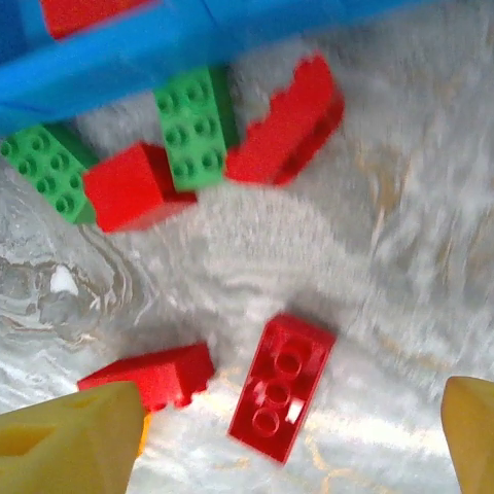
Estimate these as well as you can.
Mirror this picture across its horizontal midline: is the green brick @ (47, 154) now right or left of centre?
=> left
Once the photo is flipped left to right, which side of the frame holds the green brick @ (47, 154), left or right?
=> right
